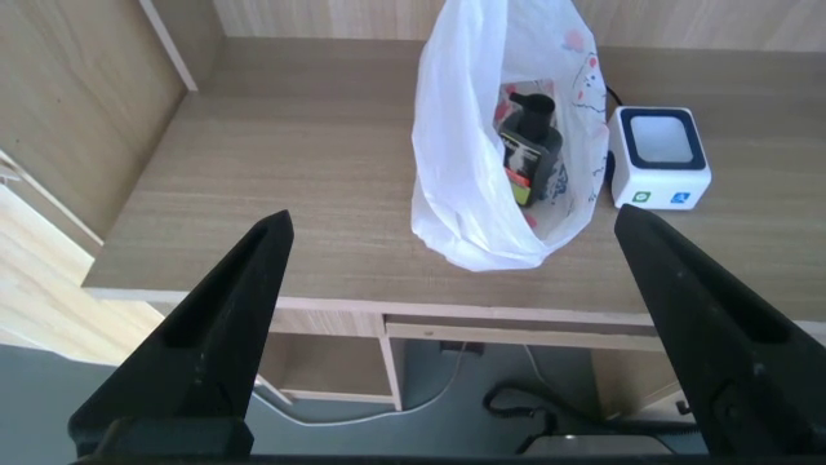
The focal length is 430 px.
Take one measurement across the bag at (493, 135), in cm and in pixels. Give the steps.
Physical size ≈ 21.0 cm
Endpoints: (412, 135), (607, 135)
Size in the image = 607 - 412 = 195 px
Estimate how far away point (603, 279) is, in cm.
44.6
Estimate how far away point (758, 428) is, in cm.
7.4
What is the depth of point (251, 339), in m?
0.099
